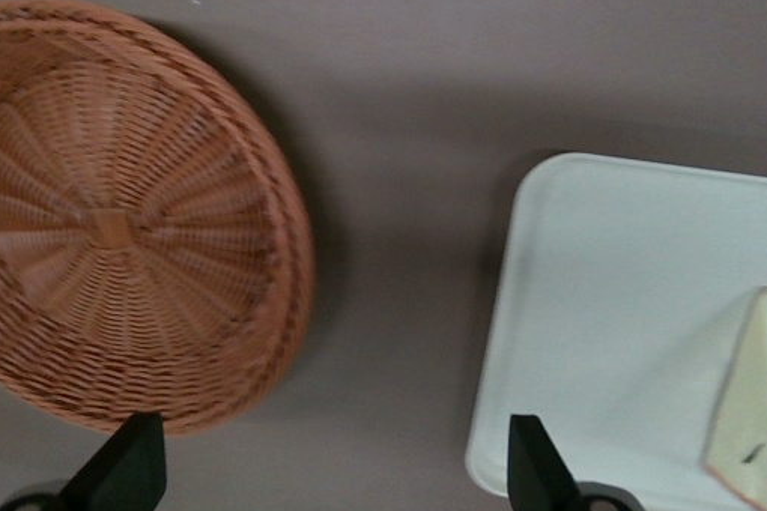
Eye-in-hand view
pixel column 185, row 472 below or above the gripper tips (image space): below
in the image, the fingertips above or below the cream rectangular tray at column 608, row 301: below
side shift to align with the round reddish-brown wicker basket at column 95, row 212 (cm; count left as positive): 19
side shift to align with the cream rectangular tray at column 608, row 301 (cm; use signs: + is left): -16
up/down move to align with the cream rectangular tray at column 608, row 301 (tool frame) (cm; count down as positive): 3
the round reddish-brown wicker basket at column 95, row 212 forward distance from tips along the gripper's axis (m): 0.26
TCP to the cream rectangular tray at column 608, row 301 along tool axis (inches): 9
